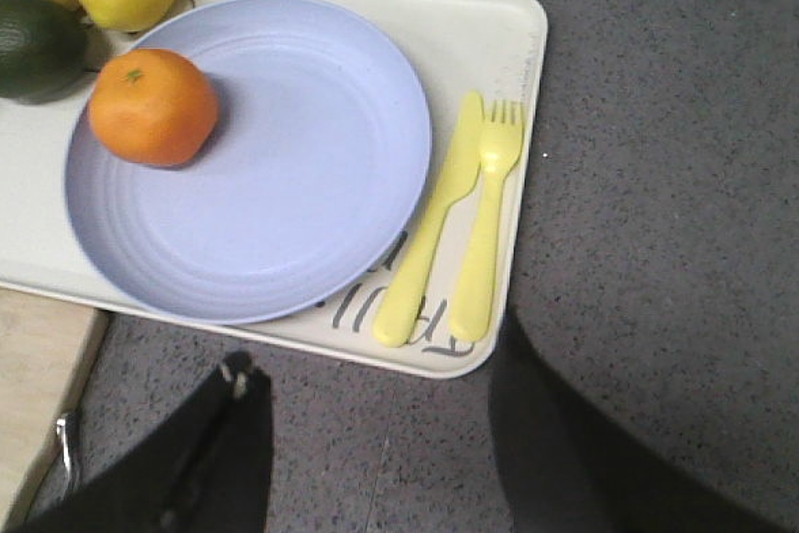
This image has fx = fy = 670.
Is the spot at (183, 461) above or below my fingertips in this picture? In the picture, the spot at (183, 461) is below the fingertips.
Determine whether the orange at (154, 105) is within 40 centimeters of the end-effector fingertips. yes
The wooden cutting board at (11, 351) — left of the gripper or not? yes
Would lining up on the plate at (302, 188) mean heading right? no
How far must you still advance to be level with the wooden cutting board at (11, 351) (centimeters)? The fingertips would draw even with the wooden cutting board at (11, 351) after a forward move of 23.2 centimeters.
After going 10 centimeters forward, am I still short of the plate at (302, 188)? yes
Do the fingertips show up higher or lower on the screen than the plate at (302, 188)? In the image, the fingertips appear lower than the plate at (302, 188).
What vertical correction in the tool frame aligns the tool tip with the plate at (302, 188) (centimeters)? The up/down move of the end effector in its own frame that lines it up with the plate at (302, 188) is 6.1 centimeters down.
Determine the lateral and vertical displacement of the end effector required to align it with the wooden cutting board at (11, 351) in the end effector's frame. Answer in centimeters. Aligning the claw with the wooden cutting board at (11, 351) in the gripper frame takes 20.4 centimeters to the left and 13.7 centimeters down.
